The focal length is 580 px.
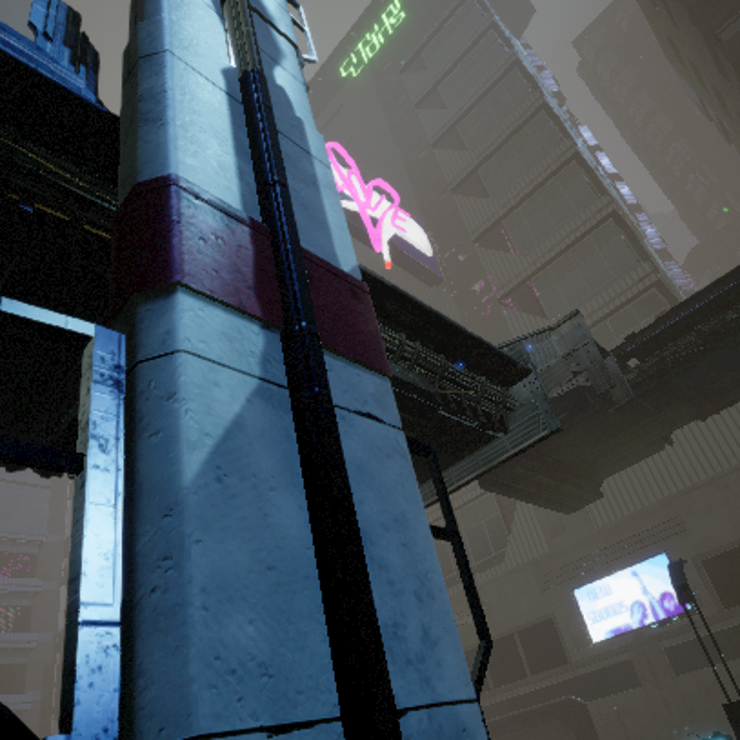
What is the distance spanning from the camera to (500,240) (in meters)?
42.6

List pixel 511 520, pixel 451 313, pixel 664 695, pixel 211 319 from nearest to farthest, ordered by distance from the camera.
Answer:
pixel 211 319 → pixel 664 695 → pixel 511 520 → pixel 451 313

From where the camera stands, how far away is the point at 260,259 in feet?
14.7

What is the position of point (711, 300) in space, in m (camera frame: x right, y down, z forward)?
(8.93, -1.74, 15.14)

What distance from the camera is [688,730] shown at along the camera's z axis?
2385 centimetres

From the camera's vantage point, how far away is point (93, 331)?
135 inches

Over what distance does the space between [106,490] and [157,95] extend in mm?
3541

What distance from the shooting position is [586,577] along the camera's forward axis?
29.5m

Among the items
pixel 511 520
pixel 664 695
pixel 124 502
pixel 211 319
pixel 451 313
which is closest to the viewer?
pixel 124 502

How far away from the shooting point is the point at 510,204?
139 ft

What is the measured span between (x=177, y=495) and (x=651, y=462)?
3089 centimetres

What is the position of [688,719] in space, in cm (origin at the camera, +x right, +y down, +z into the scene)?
(1422, 1563, 2399)

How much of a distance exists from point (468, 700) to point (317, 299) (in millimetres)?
3097

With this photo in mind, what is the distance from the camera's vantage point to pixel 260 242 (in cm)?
463

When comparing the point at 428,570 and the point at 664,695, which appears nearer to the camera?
the point at 428,570

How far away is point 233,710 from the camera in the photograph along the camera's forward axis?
2.34 m

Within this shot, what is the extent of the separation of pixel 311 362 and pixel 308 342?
18 cm

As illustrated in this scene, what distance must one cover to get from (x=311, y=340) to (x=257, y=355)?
0.45m

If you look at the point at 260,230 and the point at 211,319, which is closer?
the point at 211,319

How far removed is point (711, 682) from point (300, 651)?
29.1 meters

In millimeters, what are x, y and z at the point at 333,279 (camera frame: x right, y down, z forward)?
(-307, -755, 5139)

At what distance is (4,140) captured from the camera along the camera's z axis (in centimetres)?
533

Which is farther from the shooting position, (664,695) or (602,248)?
(602,248)
